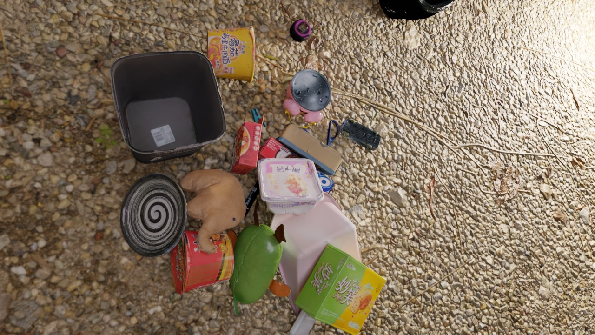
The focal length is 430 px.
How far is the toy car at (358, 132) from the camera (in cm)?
118.7
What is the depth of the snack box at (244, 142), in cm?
101.9
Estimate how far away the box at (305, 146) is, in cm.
108.3
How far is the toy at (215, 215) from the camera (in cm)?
93.5
